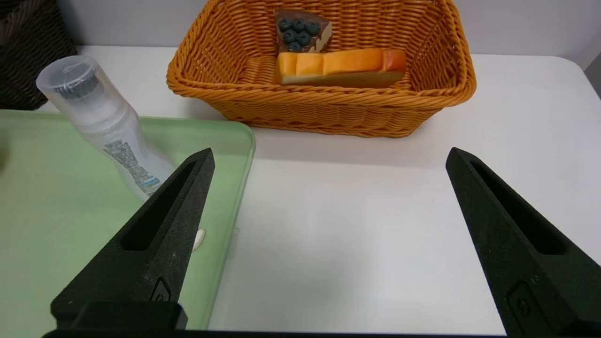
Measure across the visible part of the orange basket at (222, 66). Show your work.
True span ≈ 29.5 cm
Edges: (168, 68), (473, 68)
Apparent span = 473 - 168 = 305 px
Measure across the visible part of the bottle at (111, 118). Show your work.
True span ≈ 4.1 cm
Edges: (87, 141), (128, 103)
Apparent span = √((128 - 87)² + (141 - 103)²) = 56 px
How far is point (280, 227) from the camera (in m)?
0.295
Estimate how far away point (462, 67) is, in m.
0.282
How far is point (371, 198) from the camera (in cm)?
30.9
